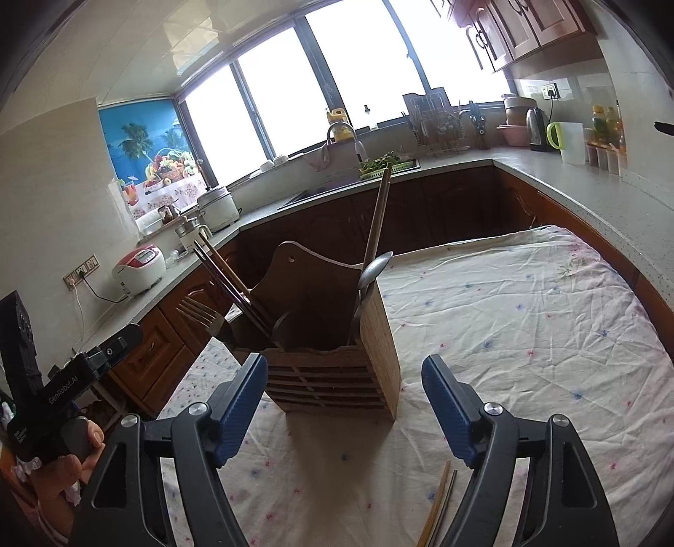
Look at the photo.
Q: Estimate the distance from the camera to the spot at (539, 136). (Unit: metres) No need to be exact. Return JSON.
A: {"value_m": 0.8}
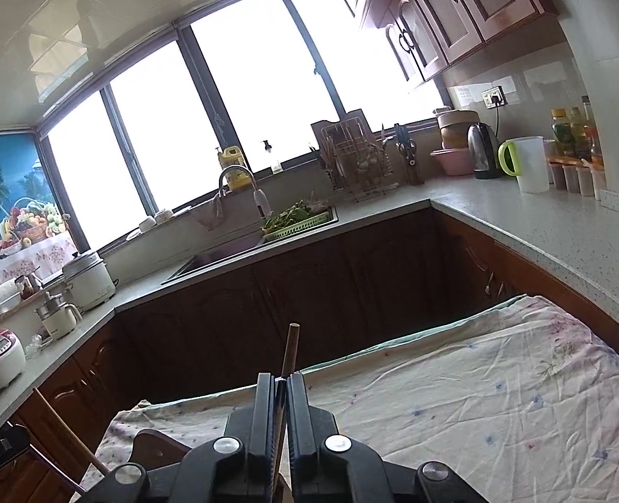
Q: Estimate the distance from the camera to the spot at (170, 83). (Unit: metres) No need to be exact. Return JSON.
A: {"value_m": 1.7}
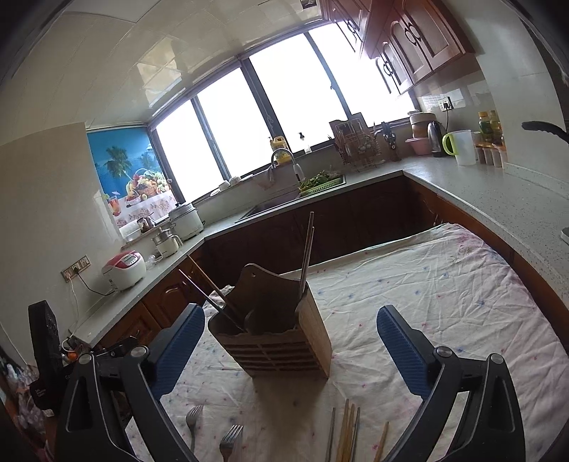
Q: Estimate the distance from the camera to the spot at (453, 107). (Unit: metres) No need to be exact. Return JSON.
A: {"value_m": 0.9}
